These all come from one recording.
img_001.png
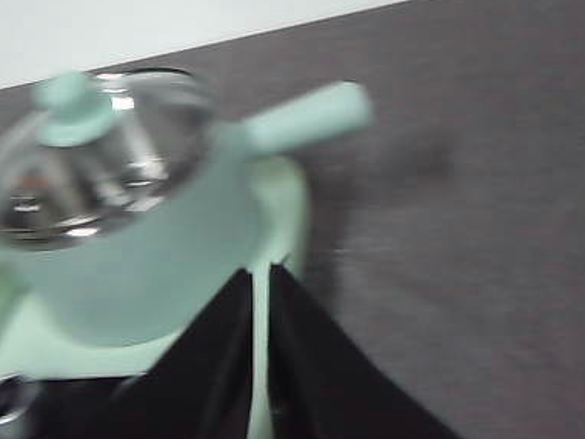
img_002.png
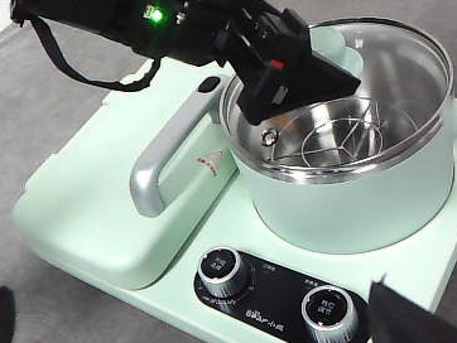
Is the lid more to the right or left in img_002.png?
right
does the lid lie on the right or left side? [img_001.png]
left
